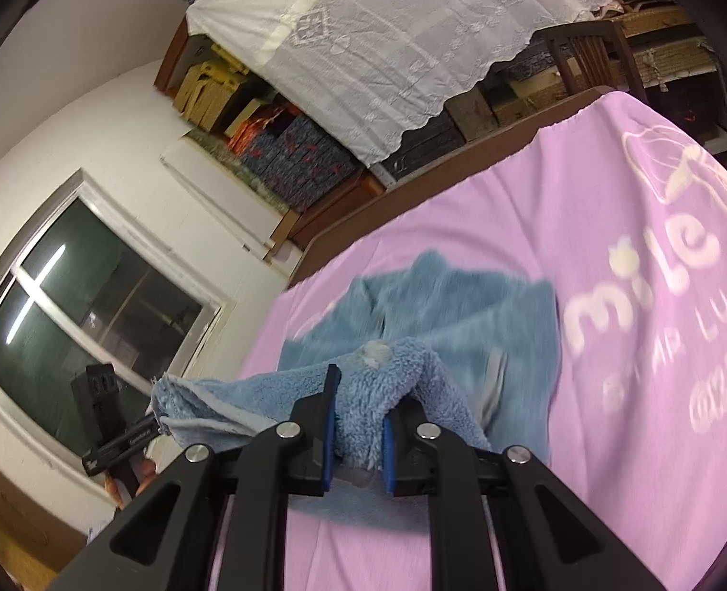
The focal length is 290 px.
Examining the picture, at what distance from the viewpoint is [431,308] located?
304 millimetres

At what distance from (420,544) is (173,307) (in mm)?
1463

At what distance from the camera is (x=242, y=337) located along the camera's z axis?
1337 millimetres

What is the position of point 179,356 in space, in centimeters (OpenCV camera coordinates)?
(-88.6, 29.2, 118.8)

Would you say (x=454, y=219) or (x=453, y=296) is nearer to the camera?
(x=453, y=296)

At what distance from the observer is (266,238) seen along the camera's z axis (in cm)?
149.6

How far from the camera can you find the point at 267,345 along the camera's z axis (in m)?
0.630

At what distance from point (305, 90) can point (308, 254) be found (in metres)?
0.685

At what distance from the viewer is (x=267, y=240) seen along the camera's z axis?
1.496 meters

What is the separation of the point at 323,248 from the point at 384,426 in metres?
0.699

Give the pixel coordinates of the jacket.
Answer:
(456,323)

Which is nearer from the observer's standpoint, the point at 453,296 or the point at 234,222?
the point at 453,296

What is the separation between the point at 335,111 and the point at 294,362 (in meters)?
0.984

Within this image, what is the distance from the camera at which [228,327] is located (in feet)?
4.264

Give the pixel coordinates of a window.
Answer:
[89, 314]

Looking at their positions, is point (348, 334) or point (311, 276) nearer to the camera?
point (348, 334)

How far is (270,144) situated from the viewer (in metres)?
1.337

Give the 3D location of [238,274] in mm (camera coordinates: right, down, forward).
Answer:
(-635, -111, 1390)

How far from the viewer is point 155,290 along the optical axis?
1.178 meters
